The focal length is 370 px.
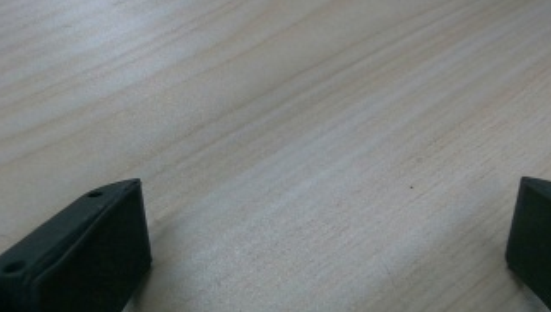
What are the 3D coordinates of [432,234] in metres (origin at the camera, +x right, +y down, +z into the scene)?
(0.048, 0.024, 0.111)

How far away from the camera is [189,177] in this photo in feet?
0.406

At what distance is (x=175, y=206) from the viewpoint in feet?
0.390

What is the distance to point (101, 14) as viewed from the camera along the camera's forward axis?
0.523ft

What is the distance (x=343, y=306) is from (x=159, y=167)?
0.238 ft

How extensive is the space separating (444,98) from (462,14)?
0.161ft

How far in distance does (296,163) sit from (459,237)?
0.056 metres

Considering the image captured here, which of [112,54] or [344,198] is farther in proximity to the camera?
[112,54]

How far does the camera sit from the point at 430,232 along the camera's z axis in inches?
4.38

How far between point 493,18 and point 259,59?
0.103 metres

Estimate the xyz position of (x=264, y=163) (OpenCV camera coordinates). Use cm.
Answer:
(-0.4, 0.3, 12.5)

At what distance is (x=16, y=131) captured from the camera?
5.26 inches

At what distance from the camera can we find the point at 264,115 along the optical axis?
0.134 meters

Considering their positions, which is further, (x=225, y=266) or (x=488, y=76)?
(x=488, y=76)

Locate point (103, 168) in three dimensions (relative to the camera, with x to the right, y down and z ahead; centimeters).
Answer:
(-5.7, 0.4, 12.6)

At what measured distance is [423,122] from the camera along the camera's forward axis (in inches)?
5.16

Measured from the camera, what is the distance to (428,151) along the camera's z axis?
0.411ft

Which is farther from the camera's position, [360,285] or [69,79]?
[69,79]

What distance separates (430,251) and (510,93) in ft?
0.239

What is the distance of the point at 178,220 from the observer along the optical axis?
117 millimetres

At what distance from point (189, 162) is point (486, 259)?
98 mm
